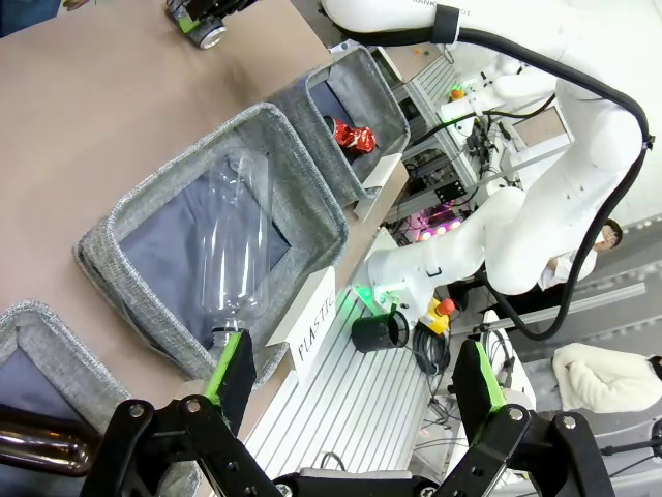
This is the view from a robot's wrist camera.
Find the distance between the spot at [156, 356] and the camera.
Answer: 36.9 cm.
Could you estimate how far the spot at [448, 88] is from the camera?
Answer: 192.1 cm.
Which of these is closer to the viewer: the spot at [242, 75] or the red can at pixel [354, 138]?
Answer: The spot at [242, 75].
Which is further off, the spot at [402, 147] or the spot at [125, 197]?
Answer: The spot at [402, 147].
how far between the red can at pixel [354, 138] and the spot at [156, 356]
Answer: 51.0 cm.
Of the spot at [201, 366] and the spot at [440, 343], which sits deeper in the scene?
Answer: The spot at [440, 343].
